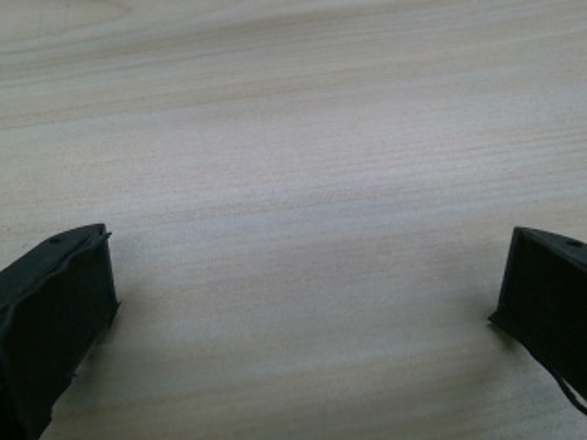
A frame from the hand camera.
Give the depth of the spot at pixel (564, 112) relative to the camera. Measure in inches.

5.2

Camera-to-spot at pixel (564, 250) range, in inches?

3.0

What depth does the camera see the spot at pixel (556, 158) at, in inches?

4.9

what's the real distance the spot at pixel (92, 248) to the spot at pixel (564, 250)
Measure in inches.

3.5

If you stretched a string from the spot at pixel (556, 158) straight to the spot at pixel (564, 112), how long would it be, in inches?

0.7

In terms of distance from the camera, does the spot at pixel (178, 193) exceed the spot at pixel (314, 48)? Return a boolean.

False

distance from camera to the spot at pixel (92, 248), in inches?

3.0

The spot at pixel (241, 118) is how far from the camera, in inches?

5.0

